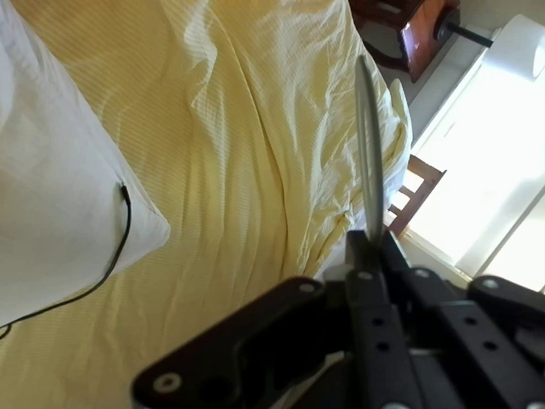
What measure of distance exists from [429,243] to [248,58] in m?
1.578

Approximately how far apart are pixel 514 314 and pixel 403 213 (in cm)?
188.8

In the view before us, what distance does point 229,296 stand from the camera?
4.264ft

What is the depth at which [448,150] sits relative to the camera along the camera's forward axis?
83.82 inches

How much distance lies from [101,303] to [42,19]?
1.947 ft

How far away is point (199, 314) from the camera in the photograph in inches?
48.66

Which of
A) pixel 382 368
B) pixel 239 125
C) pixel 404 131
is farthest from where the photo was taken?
pixel 404 131

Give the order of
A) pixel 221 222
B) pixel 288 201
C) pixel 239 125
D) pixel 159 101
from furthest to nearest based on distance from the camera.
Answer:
pixel 288 201 > pixel 221 222 > pixel 239 125 > pixel 159 101

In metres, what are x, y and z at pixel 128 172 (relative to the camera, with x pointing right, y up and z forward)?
(-0.212, 0.047, 0.631)

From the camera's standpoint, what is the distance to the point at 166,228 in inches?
28.29

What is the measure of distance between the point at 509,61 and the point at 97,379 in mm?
1955

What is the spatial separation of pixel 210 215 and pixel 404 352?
3.034 feet

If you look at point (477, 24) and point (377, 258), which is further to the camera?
point (477, 24)

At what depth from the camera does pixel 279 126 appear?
94.5 cm

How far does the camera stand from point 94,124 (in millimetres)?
554

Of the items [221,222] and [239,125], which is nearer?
[239,125]

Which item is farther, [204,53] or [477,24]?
[477,24]

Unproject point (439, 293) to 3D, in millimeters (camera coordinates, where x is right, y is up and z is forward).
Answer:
(47, -25, 116)

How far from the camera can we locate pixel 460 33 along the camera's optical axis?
200.3cm

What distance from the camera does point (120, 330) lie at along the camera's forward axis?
101.4 centimetres

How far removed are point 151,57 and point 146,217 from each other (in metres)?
0.241

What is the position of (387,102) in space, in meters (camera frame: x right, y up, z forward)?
(0.365, 0.323, 1.304)

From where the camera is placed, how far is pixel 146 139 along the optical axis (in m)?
0.742
